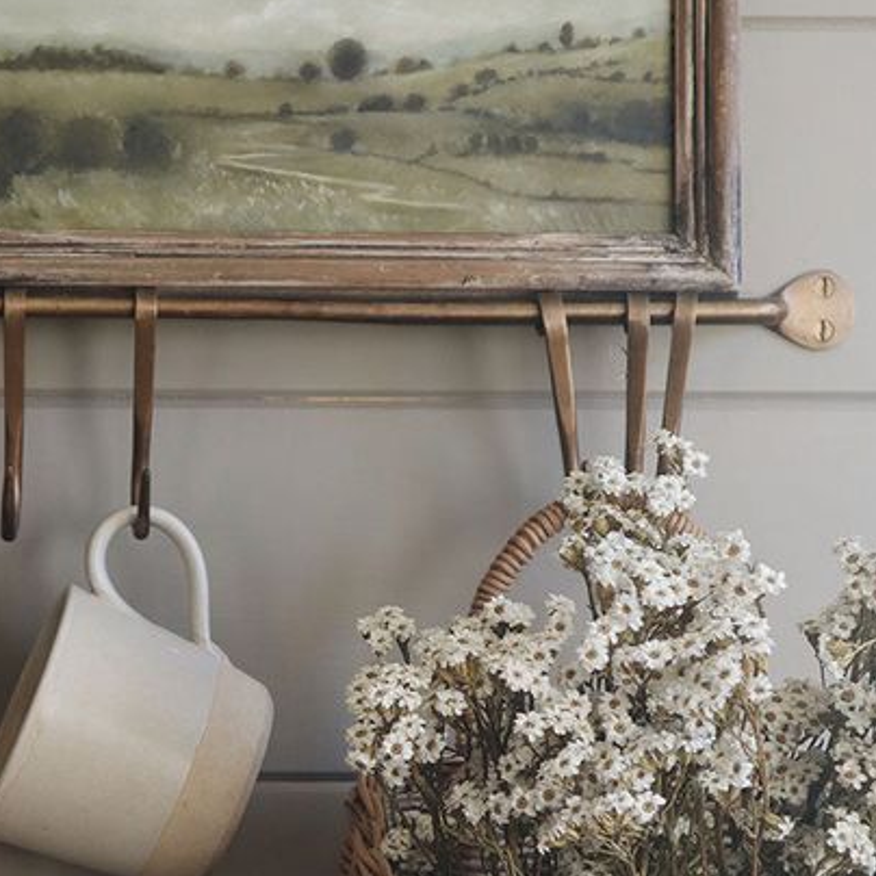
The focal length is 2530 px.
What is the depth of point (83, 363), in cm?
81.4
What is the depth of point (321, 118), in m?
0.81
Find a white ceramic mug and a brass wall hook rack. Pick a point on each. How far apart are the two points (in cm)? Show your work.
White ceramic mug: pixel (124, 731), depth ≈ 75.0 cm
Brass wall hook rack: pixel (777, 311), depth ≈ 80.8 cm
Offset across the image ≈ 24.6 cm
Depth offset = 80.8 − 75.0 = 5.8 cm
Straight-line distance = √(offset across the image² + depth offset²) = √(24.6² + 5.8²) = 25.3 cm
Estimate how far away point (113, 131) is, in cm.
80.4
